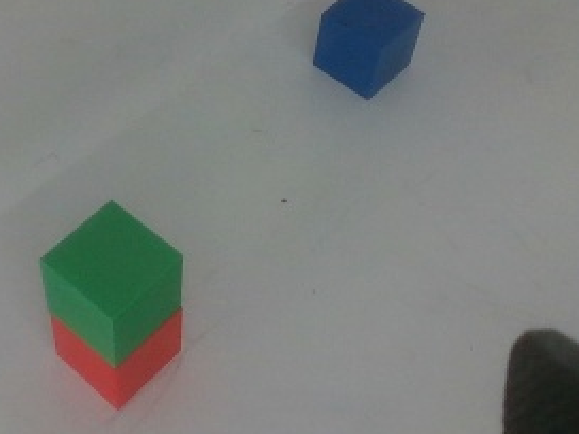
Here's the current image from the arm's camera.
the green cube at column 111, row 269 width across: 6.7 centimeters
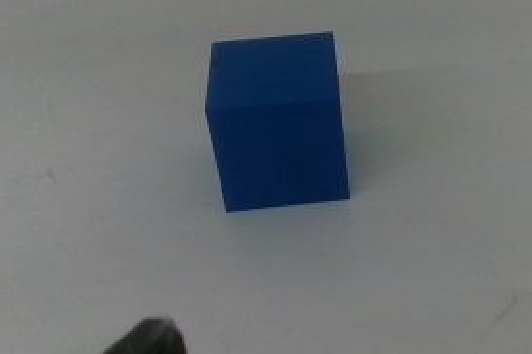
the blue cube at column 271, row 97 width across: 5.0 centimeters
